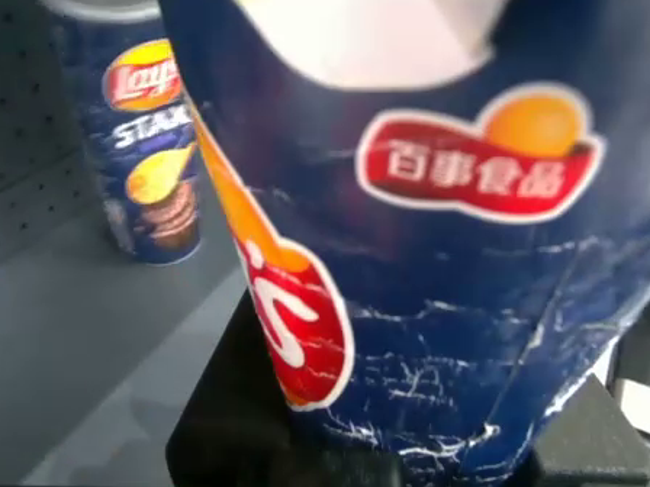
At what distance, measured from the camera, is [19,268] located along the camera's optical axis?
37.3cm

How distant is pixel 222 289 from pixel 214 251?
1.71 inches

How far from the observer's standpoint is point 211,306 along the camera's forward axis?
1.213 ft

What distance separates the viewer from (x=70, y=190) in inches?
16.06

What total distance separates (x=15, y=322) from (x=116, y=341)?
0.07 m

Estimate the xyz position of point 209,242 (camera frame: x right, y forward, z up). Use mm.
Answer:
(-99, 418, 1)

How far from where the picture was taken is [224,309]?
369 millimetres

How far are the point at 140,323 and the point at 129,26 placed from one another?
200 millimetres

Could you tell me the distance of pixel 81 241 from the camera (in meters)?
0.40

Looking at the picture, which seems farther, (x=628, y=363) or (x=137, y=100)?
(x=628, y=363)

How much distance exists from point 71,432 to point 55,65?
0.26m

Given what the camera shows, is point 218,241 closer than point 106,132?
No

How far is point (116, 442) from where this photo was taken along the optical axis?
0.29m

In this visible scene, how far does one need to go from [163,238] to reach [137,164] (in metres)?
0.07

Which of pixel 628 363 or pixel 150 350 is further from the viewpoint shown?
pixel 628 363

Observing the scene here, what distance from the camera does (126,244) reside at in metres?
0.37

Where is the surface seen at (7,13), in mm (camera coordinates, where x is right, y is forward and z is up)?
(-201, 310, 146)

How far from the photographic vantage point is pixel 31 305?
352 millimetres

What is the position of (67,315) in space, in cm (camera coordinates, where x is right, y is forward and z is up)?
(-18.6, 35.0, -5.2)

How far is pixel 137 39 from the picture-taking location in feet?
0.88
